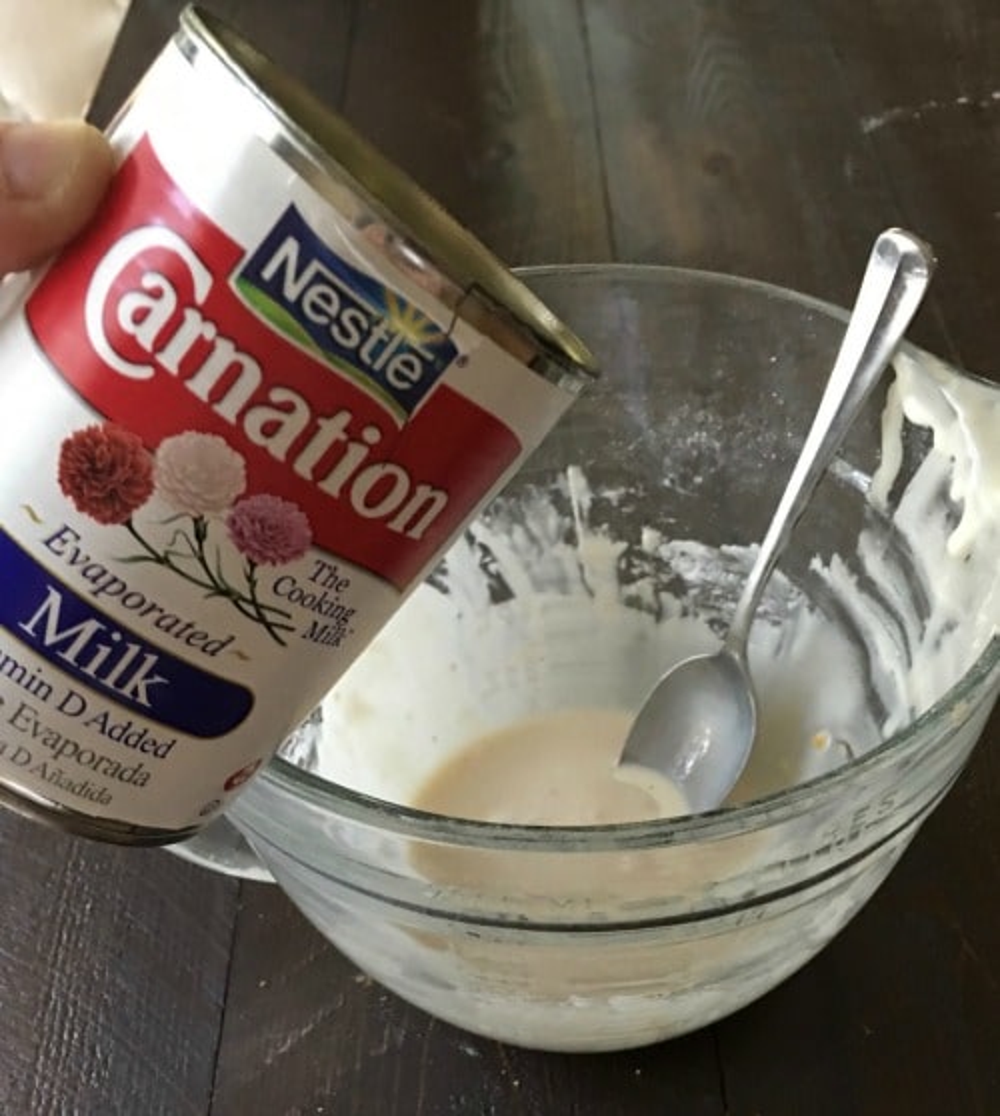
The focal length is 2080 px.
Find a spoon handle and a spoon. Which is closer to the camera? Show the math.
Spoon handle: pixel (841, 397), depth ≈ 46.9 cm
Spoon: pixel (719, 681), depth ≈ 52.3 cm
Depths: 46.9 < 52.3
Closer: spoon handle
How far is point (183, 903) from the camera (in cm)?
49.4
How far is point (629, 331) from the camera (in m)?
0.533
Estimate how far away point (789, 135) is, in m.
0.729
